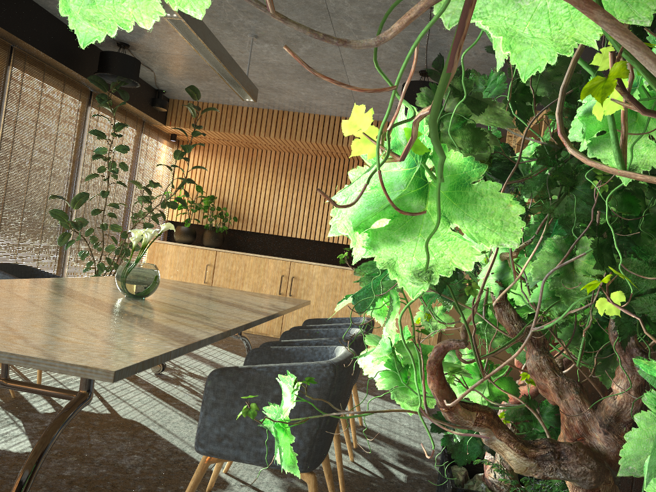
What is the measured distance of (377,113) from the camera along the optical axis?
8.01 meters

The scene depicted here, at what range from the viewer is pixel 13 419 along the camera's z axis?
385 cm

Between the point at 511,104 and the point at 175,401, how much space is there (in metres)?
4.40

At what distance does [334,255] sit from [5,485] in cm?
716

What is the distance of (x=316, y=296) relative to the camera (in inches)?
353

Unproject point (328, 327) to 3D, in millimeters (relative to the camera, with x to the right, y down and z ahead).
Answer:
(7, 613, 4300)

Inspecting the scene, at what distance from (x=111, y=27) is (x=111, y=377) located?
69.9 inches

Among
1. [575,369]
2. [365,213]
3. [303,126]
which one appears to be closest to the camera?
[365,213]

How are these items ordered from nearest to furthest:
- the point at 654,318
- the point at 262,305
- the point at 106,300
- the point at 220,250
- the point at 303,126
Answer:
1. the point at 654,318
2. the point at 106,300
3. the point at 262,305
4. the point at 303,126
5. the point at 220,250

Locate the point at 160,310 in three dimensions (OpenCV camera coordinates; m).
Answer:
(-1.01, 0.39, 3.44)

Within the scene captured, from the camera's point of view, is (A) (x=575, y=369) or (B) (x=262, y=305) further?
(B) (x=262, y=305)

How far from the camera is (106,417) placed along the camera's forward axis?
4.17m

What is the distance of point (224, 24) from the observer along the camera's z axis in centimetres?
553

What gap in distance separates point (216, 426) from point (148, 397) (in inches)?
99.7

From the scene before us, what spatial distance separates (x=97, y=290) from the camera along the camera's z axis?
4023mm

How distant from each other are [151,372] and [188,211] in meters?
4.41

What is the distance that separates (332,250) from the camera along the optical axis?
32.1 ft

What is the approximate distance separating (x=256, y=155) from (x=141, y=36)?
3.79m

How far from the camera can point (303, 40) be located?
566 centimetres

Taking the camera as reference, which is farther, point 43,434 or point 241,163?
point 241,163

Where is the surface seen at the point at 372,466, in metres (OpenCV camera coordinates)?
(0.31, 1.52, 3.91)

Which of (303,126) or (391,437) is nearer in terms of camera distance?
(391,437)

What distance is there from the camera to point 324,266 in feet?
29.5
